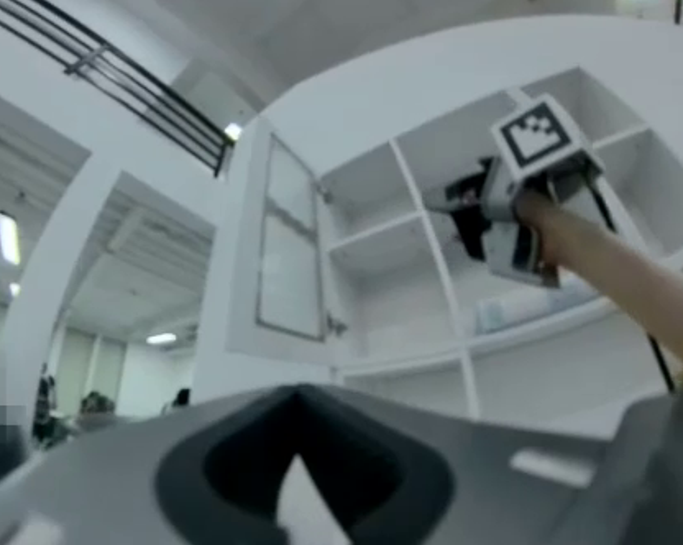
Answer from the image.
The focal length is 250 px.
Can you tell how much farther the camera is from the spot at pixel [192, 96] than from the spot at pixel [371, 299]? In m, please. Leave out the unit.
2.14

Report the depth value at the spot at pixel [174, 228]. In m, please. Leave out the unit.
1.91

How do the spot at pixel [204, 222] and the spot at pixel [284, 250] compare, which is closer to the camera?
spot at pixel [284, 250]

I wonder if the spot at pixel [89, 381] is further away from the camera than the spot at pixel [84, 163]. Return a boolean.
True

